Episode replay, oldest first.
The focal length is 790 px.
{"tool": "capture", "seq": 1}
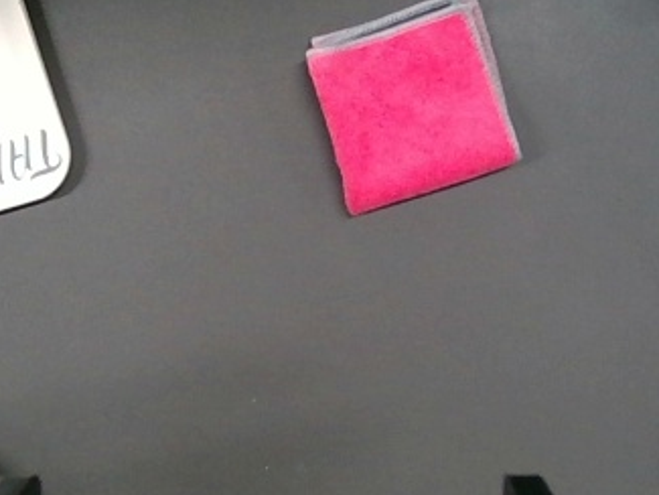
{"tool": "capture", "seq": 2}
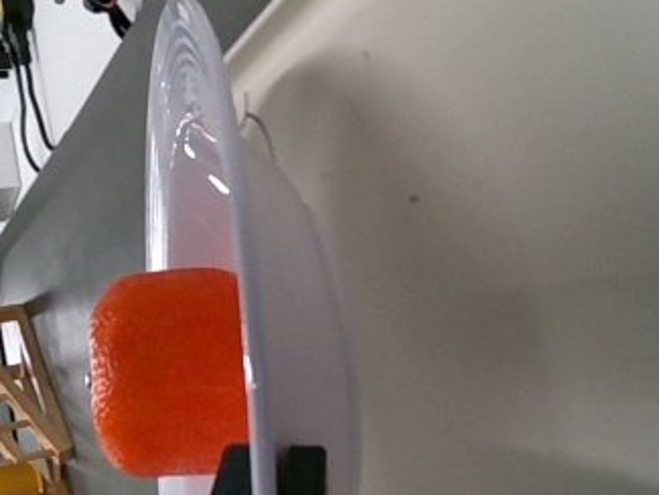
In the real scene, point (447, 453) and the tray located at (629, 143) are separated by 0.11 meters, point to point.
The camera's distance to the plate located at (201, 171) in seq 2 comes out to 0.26 meters.
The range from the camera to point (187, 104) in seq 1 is 0.55 meters.
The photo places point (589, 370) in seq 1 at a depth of 0.56 meters.
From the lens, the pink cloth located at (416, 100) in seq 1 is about 0.52 meters away.
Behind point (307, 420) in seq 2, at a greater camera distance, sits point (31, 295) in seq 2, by 0.81 meters.
